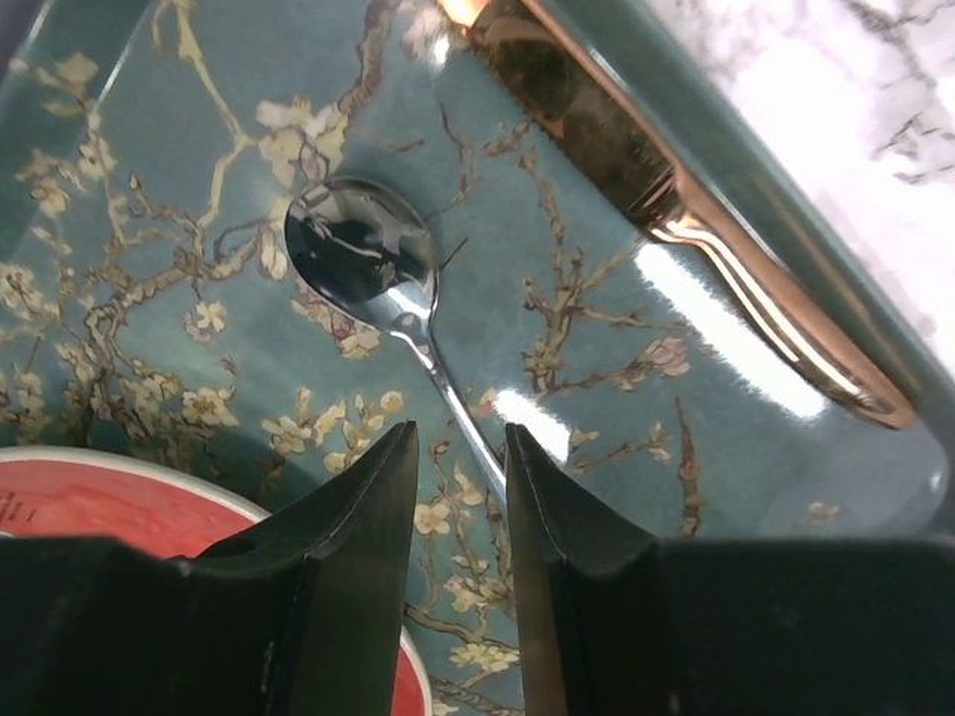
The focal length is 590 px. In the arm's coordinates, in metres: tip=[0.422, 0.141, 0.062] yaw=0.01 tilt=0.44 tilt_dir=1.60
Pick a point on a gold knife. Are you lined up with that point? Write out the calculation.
Gold knife: at (555, 81)
Going straight down, the gripper lands at: (462, 375)
Gap right in the picture ≈ 0.025 m
Gap up in the picture ≈ 0.083 m
Picture right, in the arm's axes = (cos(yaw), sin(yaw)) = (cos(0.01), sin(0.01)) = (1.000, 0.010)
Picture up, in the arm's axes = (-sin(yaw), cos(yaw)) = (-0.010, 1.000)
Move = gap right × picture right + gap up × picture up = 0.025 × (1.000, 0.010) + 0.083 × (-0.010, 1.000) = (0.024, 0.083) m
Target = tip + move = (0.422, 0.141) + (0.024, 0.083) = (0.446, 0.224) m
Length of the move = √(0.024² + 0.083²) = 0.086 m
Lined up (within 0.02 m)? 0.086 ≥ 0.02, so no
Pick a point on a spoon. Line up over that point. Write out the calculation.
Spoon: at (360, 245)
Going straight down, the gripper lands at: (462, 375)
Gap right in the picture ≈ -0.025 m
Gap up in the picture ≈ 0.044 m
Picture right, in the arm's axes = (cos(yaw), sin(yaw)) = (cos(0.01), sin(0.01)) = (1.000, 0.010)
Picture up, in the arm's axes = (-sin(yaw), cos(yaw)) = (-0.010, 1.000)
Move = gap right × picture right + gap up × picture up = -0.025 × (1.000, 0.010) + 0.044 × (-0.010, 1.000) = (-0.025, 0.044) m
Target = tip + move = (0.422, 0.141) + (-0.025, 0.044) = (0.397, 0.185) m
Length of the move = √((-0.025)² + 0.044²) = 0.051 m
Lined up already (within 0.02 m)? 0.051 ≥ 0.02, so no
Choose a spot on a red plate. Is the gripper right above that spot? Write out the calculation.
Red plate: at (57, 491)
Going straight down, the gripper lands at: (462, 375)
Gap right in the picture ≈ -0.126 m
Gap up in the picture ≈ -0.031 m
Picture right, in the arm's axes = (cos(yaw), sin(yaw)) = (cos(0.01), sin(0.01)) = (1.000, 0.010)
Picture up, in the arm's axes = (-sin(yaw), cos(yaw)) = (-0.010, 1.000)
Move = gap right × picture right + gap up × picture up = -0.126 × (1.000, 0.010) + (-0.031) × (-0.010, 1.000) = (-0.126, -0.032) m
Target = tip + move = (0.422, 0.141) + (-0.126, -0.032) = (0.296, 0.109) m
Length of the move = √((-0.126)² + (-0.032)²) = 0.130 m
Lined up (within 0.02 m)? 0.130 ≥ 0.02, so no
